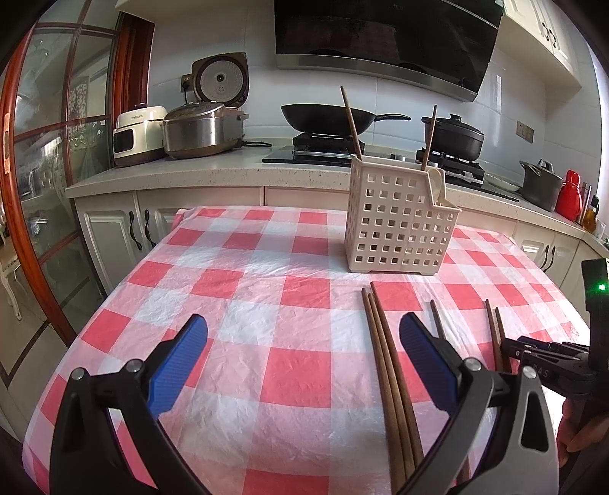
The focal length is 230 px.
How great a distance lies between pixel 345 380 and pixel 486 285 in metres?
0.29

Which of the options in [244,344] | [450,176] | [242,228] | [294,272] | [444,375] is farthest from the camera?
[450,176]

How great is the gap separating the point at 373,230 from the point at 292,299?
0.13 m

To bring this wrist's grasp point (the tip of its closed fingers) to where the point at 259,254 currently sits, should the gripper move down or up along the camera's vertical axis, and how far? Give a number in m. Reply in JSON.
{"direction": "up", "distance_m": 0.029}

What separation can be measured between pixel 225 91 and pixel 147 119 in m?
0.35

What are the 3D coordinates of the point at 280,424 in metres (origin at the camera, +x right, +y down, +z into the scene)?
(-0.017, 0.131, 0.142)

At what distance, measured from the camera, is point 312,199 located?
0.52 meters

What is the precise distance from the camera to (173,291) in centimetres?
26.5

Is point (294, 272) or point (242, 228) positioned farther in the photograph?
point (242, 228)

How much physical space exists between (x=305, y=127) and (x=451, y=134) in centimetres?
48.6

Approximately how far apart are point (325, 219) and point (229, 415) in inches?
16.00

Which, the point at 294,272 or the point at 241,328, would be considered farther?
the point at 294,272

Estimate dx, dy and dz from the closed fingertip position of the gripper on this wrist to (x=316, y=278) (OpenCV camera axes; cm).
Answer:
(1.8, 0.1, 17.8)

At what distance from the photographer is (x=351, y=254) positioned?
0.31 meters

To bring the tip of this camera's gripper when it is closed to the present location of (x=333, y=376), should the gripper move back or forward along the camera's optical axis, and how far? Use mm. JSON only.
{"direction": "forward", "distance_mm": 52}

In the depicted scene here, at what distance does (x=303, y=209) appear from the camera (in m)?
0.53

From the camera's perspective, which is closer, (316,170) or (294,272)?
(294,272)

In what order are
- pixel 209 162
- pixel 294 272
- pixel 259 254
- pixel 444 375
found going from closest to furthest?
1. pixel 444 375
2. pixel 294 272
3. pixel 259 254
4. pixel 209 162

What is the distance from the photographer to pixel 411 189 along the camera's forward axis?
0.25 metres

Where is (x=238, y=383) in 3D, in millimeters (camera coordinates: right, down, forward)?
(-55, 112, 171)

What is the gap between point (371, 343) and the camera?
0.707 feet

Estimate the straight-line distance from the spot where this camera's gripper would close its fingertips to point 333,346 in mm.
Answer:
104

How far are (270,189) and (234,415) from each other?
0.46 meters

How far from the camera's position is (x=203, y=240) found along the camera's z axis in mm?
388

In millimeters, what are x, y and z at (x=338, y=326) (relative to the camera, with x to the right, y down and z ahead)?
(36, 79, 235)

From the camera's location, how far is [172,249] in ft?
1.16

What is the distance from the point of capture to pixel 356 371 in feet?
0.61
